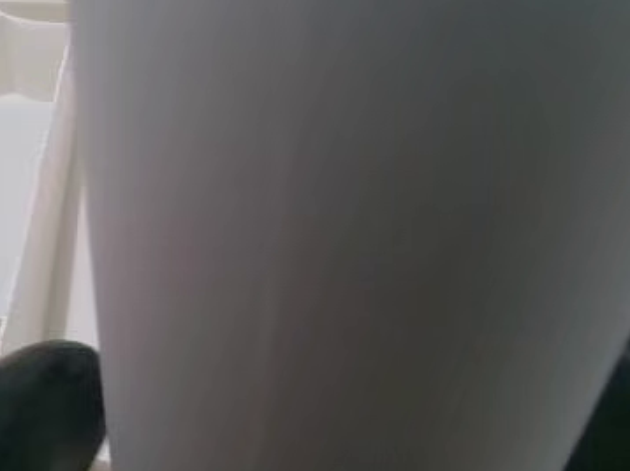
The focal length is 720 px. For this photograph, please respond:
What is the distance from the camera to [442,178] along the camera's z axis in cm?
4.8

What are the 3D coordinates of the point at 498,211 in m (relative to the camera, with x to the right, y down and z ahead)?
(0.012, -0.001, 0.049)

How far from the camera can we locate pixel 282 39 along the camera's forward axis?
4.7 centimetres

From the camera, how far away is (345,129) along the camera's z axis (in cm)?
4.9

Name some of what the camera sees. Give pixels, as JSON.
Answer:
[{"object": "leg", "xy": [386, 282]}]

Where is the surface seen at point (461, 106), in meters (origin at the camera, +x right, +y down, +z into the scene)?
(0.009, -0.008, 0.045)

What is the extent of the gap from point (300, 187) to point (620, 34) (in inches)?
0.84

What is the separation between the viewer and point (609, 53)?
4.2cm

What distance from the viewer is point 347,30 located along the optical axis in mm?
44

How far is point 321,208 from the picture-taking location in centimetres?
5.1

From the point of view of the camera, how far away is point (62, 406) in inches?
3.04

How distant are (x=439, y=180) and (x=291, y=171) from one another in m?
0.010

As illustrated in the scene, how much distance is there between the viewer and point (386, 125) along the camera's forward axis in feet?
0.156
